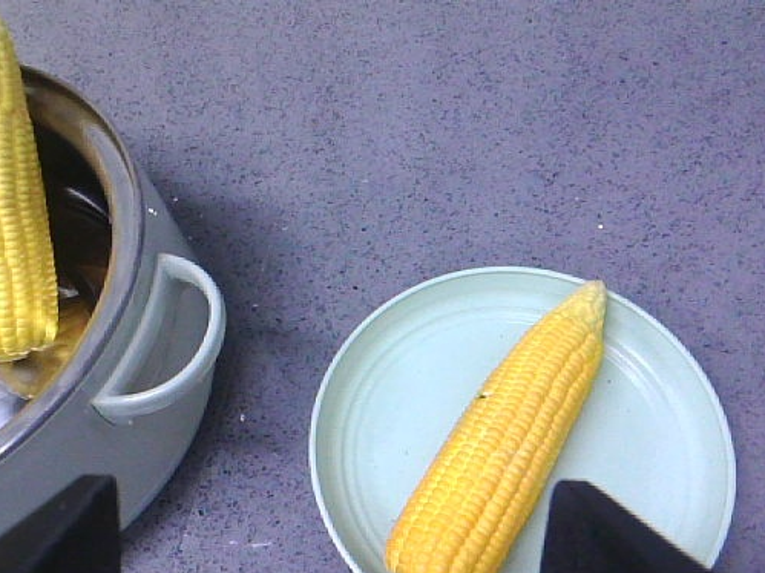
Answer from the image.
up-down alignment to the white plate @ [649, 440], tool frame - Down 10.8 centimeters
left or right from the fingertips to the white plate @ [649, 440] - Right
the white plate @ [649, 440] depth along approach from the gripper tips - 22.9 centimeters
